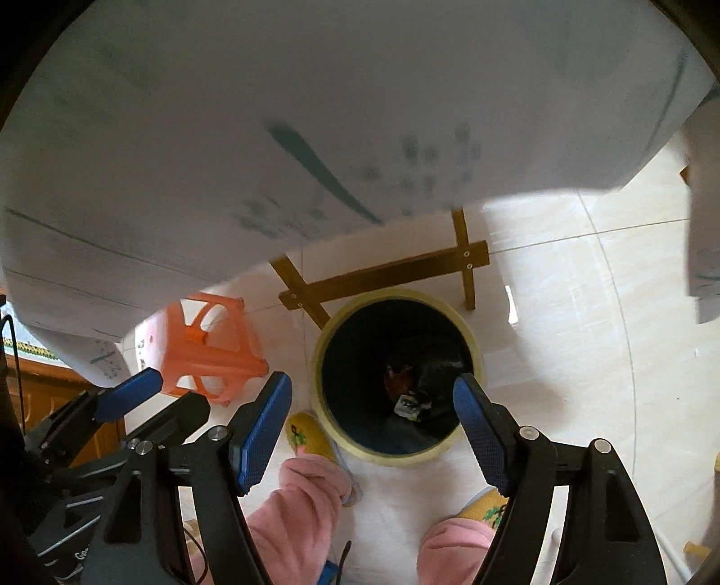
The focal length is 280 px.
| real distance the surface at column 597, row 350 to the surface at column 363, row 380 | 511 mm |
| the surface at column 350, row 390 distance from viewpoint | 485 mm |
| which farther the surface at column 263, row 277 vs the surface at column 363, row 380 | the surface at column 263, row 277 |
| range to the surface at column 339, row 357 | 482 mm |
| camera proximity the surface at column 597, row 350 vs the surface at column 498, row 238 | the surface at column 597, row 350 |
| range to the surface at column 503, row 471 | 68 mm |
